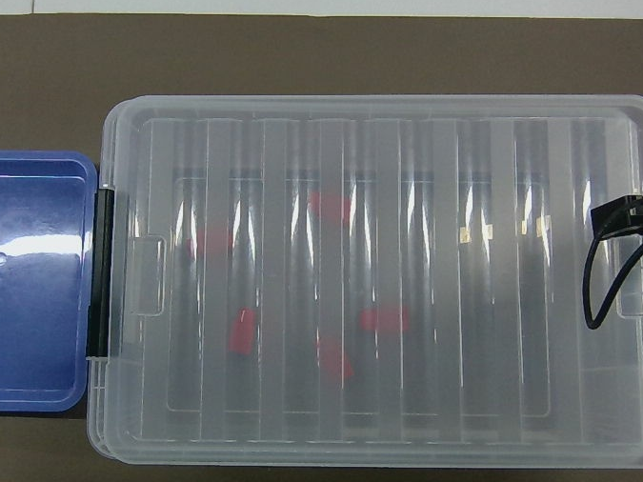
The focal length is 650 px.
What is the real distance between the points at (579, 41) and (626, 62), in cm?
6.9
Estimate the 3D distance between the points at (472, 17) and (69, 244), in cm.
62.5
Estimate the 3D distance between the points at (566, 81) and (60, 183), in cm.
69.7
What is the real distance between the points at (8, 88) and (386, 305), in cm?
60.4
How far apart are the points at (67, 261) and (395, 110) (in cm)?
46.3
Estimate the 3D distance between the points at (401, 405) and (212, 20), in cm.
58.2
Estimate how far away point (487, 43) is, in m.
0.892
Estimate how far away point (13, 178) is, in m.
0.870
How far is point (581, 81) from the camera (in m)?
0.887
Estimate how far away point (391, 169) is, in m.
0.697
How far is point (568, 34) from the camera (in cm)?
89.2
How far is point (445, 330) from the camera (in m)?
0.678
